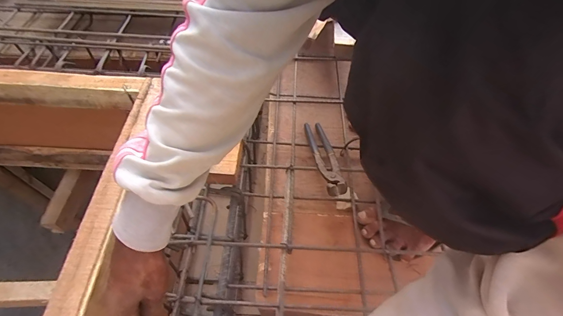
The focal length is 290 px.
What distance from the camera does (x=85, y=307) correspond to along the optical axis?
36.5cm

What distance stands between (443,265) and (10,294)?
0.808 m

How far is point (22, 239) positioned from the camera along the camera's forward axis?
51.99 inches

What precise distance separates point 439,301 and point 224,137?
0.249 m

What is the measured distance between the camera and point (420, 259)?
1.666 feet

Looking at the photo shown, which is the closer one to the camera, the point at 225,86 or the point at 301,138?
the point at 225,86

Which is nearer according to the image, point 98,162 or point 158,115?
point 158,115

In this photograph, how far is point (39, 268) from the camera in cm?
135.6

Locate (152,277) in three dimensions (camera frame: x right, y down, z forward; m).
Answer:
(-0.139, 0.129, 0.316)

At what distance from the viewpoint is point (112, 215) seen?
1.421ft

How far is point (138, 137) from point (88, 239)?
19.3 centimetres

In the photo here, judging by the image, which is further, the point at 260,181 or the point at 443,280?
the point at 260,181

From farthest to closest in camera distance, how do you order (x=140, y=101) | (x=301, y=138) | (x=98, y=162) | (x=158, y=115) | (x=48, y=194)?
1. (x=48, y=194)
2. (x=98, y=162)
3. (x=301, y=138)
4. (x=140, y=101)
5. (x=158, y=115)

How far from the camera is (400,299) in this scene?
0.271 meters

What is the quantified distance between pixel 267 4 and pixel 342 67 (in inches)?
21.27

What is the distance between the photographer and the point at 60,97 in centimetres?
59.0

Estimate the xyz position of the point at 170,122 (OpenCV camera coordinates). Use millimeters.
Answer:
(-106, -34, 280)

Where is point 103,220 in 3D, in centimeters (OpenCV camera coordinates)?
(-25.8, 9.1, 42.7)

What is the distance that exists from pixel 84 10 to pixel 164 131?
781 mm

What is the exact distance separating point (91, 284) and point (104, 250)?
0.142ft

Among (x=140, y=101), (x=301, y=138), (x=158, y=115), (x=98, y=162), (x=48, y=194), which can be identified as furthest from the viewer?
(x=48, y=194)

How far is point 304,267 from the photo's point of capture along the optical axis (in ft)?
1.610

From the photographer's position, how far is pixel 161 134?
28.2 cm
